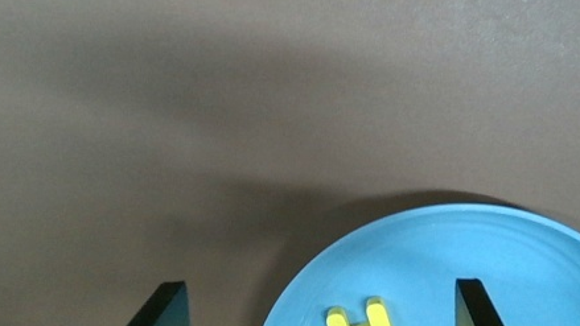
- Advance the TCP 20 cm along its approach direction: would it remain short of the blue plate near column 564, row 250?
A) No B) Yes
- A) No
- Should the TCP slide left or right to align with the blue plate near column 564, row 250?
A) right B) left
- A) right
